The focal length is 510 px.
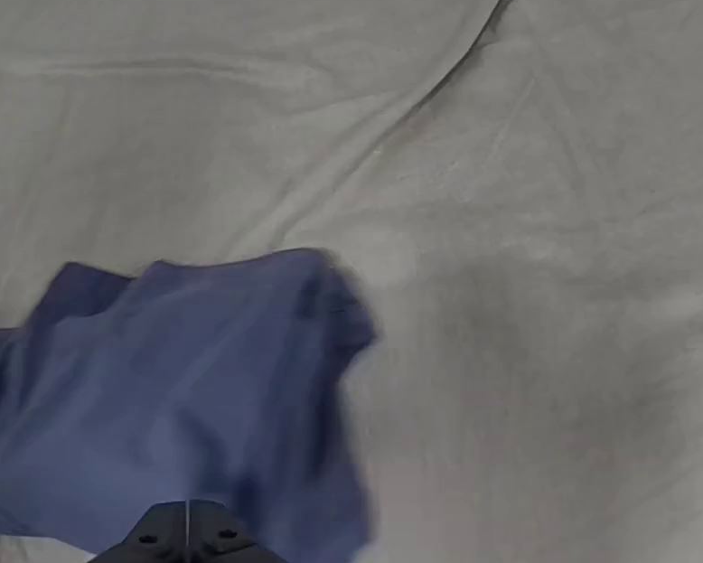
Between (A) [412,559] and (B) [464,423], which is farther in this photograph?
(B) [464,423]

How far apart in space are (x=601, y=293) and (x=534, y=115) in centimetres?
12.2

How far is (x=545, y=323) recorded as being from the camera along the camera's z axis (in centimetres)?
23.9

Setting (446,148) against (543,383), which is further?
(446,148)

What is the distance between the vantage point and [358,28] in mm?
373

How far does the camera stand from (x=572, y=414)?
0.22 metres

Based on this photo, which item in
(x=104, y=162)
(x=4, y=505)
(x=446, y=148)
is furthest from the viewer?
(x=104, y=162)

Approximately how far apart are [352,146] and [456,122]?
2.64 inches

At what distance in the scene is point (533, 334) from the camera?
0.780 ft

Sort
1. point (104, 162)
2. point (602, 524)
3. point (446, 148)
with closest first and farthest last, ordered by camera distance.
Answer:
point (602, 524) → point (446, 148) → point (104, 162)

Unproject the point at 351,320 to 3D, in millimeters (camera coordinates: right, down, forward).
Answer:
(0, 19, 255)

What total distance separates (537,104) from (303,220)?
16.8 centimetres

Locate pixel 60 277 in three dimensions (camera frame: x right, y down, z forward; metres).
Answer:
(-0.183, -0.003, 0.288)

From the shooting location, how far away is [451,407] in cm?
22.8

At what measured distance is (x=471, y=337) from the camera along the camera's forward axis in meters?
0.24

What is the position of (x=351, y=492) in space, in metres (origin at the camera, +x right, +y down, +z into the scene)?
(0.004, 0.091, 0.215)

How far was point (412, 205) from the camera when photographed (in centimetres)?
28.4

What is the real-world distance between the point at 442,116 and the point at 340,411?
19.1 centimetres

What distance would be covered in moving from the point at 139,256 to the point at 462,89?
0.767ft

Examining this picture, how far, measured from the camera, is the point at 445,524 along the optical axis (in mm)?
204

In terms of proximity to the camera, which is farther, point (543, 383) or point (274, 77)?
point (274, 77)

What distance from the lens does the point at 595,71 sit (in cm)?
31.5

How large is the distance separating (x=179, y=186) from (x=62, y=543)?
232 millimetres
